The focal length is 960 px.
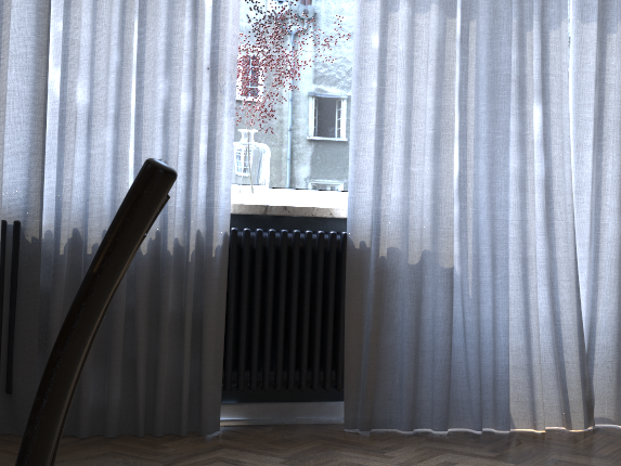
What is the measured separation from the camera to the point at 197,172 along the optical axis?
3467 millimetres

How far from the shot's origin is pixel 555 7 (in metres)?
3.68

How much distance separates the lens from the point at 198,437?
3476mm

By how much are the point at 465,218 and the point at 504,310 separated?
0.38 m

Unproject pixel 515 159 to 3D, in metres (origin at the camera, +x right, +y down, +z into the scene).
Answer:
(0.80, -0.28, 3.68)

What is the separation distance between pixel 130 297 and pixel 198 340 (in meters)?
0.29

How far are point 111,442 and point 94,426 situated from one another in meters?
0.13

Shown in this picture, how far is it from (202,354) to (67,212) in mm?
679

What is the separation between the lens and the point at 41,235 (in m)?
3.40

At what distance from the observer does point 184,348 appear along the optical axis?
11.3 feet

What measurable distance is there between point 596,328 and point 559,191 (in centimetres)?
57

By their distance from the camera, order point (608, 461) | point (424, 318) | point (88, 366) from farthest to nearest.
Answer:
point (424, 318) → point (88, 366) → point (608, 461)

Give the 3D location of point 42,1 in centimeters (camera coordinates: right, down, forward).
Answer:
(-92, -80, 340)

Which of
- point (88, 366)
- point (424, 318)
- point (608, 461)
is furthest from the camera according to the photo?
point (424, 318)

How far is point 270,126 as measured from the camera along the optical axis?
12.9 feet

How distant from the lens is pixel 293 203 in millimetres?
3943

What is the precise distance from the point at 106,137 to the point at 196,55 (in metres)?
0.43

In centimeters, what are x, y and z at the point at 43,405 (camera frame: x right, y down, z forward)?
(-22, 14, 81)

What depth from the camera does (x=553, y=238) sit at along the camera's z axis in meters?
3.66

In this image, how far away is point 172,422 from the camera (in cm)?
350

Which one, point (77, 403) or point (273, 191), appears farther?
point (273, 191)

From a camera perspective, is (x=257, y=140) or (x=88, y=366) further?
(x=257, y=140)

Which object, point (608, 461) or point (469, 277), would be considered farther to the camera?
point (469, 277)
